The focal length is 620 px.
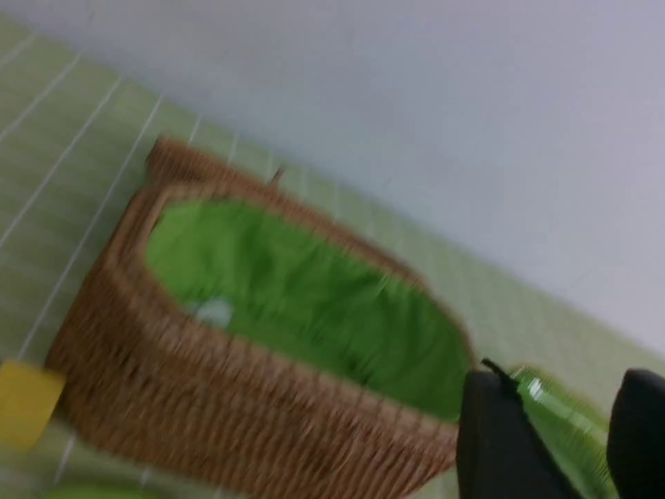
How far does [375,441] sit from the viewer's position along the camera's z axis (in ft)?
1.175

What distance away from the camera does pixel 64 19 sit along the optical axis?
658 mm

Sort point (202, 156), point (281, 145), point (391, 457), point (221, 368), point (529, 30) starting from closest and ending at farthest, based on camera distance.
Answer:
point (221, 368) → point (391, 457) → point (202, 156) → point (529, 30) → point (281, 145)

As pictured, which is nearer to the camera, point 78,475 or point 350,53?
point 78,475

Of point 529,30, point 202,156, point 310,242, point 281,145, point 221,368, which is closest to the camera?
point 221,368

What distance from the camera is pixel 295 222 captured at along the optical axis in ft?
1.456

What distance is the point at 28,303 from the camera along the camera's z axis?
42.2 cm

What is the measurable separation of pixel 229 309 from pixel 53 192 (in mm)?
184

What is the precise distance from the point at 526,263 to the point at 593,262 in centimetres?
8.5

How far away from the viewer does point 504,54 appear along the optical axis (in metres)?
0.656

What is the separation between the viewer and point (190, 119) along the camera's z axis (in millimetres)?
706

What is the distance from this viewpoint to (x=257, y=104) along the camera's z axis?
2.319 ft

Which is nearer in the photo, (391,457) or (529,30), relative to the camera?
(391,457)

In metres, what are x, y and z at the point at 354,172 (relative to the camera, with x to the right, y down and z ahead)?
(0.026, -0.093, 0.756)

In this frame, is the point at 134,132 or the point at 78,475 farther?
the point at 134,132

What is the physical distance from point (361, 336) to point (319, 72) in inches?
12.70

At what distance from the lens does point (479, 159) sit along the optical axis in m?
0.738

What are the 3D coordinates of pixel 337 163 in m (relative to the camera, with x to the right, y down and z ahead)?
(0.006, -0.103, 0.748)

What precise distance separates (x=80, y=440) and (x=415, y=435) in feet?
0.635

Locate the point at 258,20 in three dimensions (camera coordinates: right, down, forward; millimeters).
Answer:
(-77, -237, 651)

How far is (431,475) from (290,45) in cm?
46.3

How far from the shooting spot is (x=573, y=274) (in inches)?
33.30

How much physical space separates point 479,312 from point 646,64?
1.035 ft
